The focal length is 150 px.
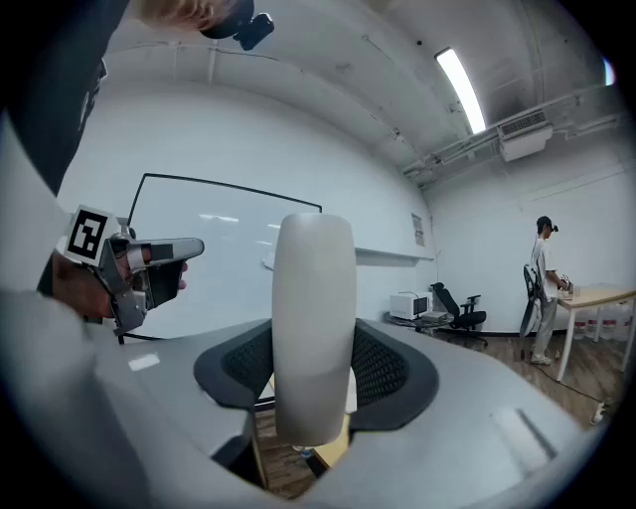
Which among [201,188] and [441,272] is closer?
[201,188]

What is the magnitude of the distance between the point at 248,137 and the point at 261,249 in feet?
3.388

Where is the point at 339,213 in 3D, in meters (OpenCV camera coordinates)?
(0.205, -0.375, 1.445)

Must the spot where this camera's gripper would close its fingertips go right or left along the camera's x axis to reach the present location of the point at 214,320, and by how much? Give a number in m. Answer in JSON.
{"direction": "left", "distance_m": 0.542}

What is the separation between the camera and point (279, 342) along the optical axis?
0.079m

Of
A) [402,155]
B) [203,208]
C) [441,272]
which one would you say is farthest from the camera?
[441,272]

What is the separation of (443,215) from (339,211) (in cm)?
262.3

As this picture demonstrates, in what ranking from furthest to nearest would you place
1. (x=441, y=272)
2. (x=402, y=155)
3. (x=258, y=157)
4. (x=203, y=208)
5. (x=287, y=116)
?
(x=441, y=272) > (x=402, y=155) > (x=287, y=116) > (x=258, y=157) > (x=203, y=208)

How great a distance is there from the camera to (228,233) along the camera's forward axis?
30.48 inches

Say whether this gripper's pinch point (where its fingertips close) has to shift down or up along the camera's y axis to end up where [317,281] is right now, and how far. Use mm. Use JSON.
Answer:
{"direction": "up", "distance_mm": 37}

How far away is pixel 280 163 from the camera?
1199mm

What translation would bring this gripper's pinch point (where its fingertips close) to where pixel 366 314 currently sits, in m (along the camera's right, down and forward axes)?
(0.553, 0.669, 1.503)

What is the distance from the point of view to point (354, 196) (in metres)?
1.619

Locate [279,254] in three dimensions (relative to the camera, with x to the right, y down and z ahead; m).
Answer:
(-0.023, 0.001, 0.088)

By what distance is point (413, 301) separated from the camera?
1359 mm

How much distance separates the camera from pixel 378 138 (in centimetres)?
194.4

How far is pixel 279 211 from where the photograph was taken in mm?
956

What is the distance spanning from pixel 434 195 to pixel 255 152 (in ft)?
11.401

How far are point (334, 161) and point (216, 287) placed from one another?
1670 millimetres

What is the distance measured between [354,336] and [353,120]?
253.9 centimetres

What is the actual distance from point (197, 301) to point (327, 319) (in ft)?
2.860

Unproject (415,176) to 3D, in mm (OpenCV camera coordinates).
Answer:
(1997, -1540, 2594)

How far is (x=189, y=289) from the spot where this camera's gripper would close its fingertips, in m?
0.849

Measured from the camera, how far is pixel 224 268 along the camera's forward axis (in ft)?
2.415

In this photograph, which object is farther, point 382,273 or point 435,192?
point 435,192

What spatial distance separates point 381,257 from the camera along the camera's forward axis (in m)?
1.921

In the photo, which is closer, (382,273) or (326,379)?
(326,379)
